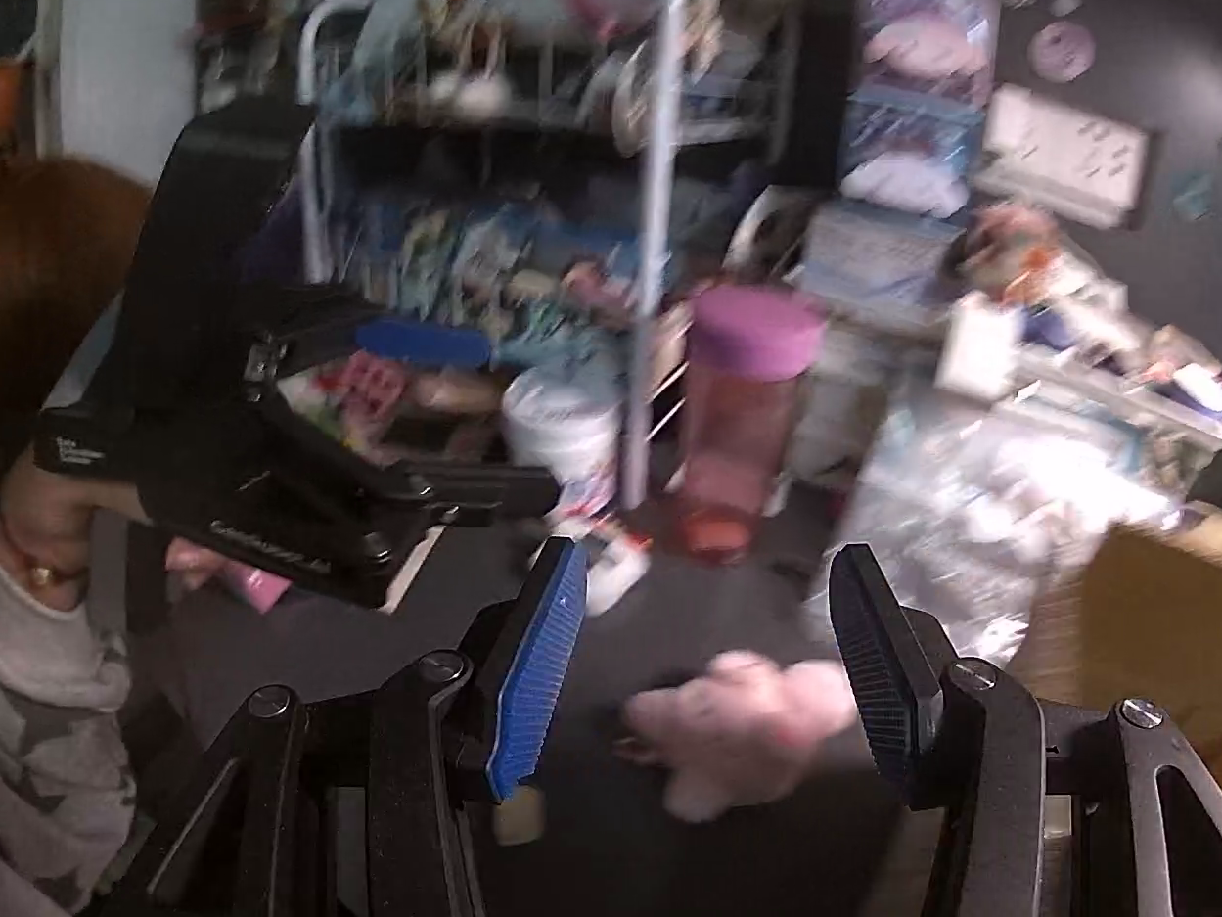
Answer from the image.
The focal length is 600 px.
A person facing the same way as the camera: which side of the white canister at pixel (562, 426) is the pink-lidded bottle at pixel (751, 338) on for them, left or right?
A. left B. right

B.

Would shifting the white canister a little to the right in the picture bring it closer to the pink-lidded bottle at pixel (751, 338) there?
A. yes B. no

A.

